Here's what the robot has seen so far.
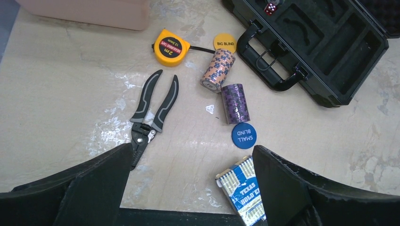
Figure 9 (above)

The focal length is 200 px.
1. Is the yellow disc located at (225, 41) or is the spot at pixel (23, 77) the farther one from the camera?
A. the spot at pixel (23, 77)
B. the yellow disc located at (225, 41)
B
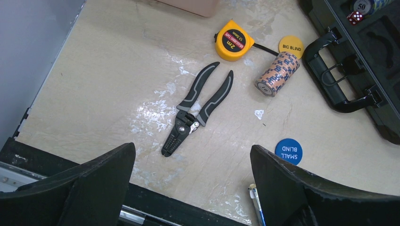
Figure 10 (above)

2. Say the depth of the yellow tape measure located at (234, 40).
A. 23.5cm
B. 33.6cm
B
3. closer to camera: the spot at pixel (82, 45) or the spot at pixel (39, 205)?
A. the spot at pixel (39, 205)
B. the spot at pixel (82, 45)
A
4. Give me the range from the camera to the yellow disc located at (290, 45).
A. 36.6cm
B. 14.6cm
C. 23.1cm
A
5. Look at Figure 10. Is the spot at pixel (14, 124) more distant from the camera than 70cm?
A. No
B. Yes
A
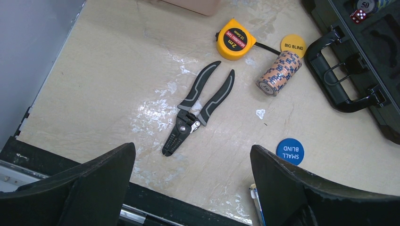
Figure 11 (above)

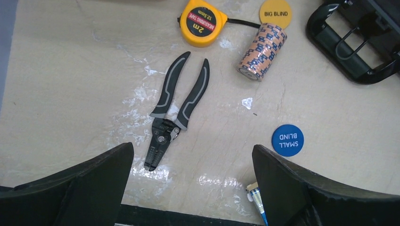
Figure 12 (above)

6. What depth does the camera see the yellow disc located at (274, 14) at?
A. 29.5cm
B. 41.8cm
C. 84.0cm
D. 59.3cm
A
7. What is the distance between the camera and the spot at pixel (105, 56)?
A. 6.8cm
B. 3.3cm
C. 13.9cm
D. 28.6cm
D
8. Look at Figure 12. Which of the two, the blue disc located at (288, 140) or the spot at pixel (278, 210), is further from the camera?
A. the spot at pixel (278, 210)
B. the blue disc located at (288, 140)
B
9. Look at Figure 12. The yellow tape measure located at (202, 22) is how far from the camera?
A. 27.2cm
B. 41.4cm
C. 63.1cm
A
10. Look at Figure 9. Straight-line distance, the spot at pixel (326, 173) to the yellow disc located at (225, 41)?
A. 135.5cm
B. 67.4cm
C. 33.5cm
C
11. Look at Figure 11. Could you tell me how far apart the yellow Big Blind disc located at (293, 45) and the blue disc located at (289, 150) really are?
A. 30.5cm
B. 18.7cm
B
